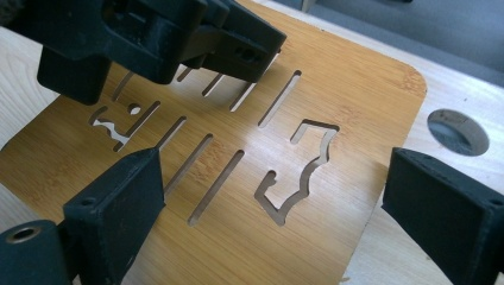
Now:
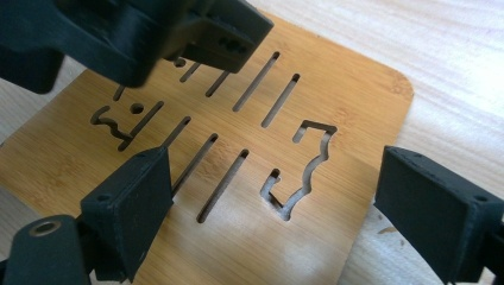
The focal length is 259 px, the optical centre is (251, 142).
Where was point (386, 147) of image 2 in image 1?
on the gripper
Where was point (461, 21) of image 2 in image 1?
hidden
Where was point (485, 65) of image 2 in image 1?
hidden
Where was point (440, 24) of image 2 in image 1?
hidden
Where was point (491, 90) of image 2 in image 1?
hidden
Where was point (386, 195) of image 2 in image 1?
on the gripper
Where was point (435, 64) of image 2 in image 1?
hidden
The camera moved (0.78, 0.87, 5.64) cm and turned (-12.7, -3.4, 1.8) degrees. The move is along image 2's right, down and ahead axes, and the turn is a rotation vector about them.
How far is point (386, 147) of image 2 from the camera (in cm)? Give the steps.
Same point in image 1: it moves with the camera, so can't triangulate
Depth by eye ≈ 8.5 cm
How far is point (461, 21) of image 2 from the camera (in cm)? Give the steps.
Same point in image 1: hidden, so can't triangulate
Depth by eye ≈ 14.4 cm
